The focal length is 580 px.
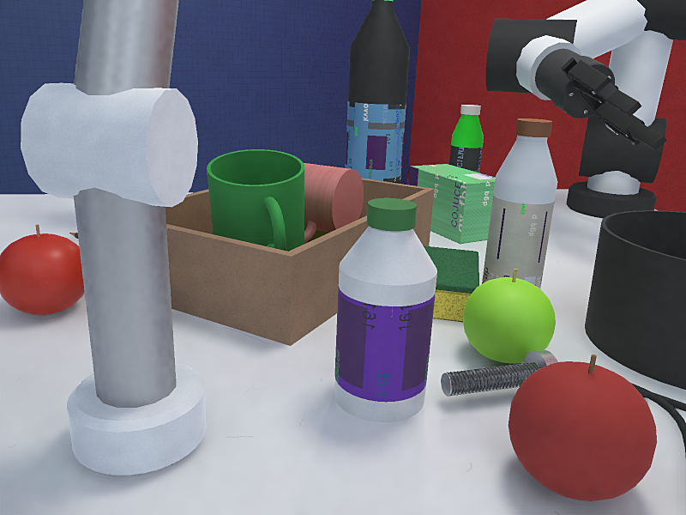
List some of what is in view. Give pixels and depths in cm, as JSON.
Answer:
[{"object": "mug", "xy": [256, 202], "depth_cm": 48.8}, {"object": "bottle", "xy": [522, 207], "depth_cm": 51.0}, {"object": "box", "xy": [457, 201], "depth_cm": 72.6}]

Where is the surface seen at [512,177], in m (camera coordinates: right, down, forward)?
(0.149, -0.070, 0.510)

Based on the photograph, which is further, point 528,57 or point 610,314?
point 528,57

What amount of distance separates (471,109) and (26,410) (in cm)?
73.4

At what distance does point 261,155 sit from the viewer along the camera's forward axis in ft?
1.82

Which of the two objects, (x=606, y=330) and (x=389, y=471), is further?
(x=606, y=330)

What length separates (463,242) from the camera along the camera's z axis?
734 millimetres

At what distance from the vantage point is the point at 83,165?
26.4 cm

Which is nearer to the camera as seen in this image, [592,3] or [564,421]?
[564,421]

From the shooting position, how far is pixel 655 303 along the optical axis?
419 millimetres

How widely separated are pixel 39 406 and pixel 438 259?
1.182 ft

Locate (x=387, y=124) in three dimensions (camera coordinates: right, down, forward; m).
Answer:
(0.065, -0.194, 0.848)

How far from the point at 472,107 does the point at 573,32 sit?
18.3 centimetres

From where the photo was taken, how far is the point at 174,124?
281 millimetres

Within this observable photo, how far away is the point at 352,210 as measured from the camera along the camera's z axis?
613mm

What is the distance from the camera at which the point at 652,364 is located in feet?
1.41

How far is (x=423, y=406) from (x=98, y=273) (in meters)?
0.22

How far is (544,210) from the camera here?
20.19 inches
